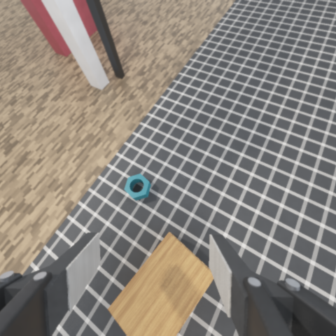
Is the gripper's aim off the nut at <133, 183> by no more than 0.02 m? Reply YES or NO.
NO
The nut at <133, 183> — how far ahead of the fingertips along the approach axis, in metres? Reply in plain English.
Around 0.123 m to go.
